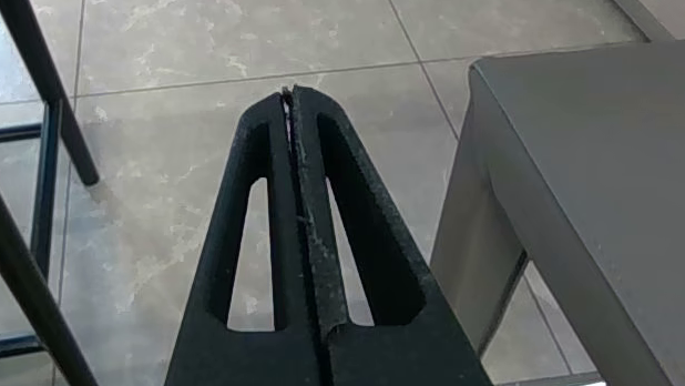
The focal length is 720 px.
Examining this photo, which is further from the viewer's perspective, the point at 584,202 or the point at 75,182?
the point at 75,182

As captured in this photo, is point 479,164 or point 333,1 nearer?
point 479,164

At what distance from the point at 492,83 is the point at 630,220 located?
93 millimetres

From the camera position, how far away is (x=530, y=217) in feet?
1.056

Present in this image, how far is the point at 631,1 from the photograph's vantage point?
127.6 cm

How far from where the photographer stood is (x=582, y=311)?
292 millimetres

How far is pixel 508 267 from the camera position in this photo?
1.383 feet

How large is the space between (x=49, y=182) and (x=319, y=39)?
0.656 metres

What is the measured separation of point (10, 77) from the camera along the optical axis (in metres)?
1.185

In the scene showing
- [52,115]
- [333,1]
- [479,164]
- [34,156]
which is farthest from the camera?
[333,1]

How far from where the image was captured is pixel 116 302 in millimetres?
895

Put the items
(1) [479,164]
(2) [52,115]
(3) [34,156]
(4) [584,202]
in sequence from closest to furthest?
1. (4) [584,202]
2. (1) [479,164]
3. (2) [52,115]
4. (3) [34,156]

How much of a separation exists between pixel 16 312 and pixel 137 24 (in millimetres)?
649

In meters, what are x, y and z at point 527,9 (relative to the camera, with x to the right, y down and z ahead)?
(0.344, -0.351, 1.396)

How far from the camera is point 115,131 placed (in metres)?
1.110

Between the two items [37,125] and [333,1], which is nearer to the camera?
[37,125]

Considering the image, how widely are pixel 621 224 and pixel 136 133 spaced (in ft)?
3.063

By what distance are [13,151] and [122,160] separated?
17.6 centimetres

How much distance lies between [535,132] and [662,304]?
0.092 metres

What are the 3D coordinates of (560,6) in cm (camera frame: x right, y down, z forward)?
(40.7, -35.8, 140.4)

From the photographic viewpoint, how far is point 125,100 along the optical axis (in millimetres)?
1162

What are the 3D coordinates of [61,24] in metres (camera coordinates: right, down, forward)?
(-0.545, -0.324, 1.296)

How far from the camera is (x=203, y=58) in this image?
124.8cm
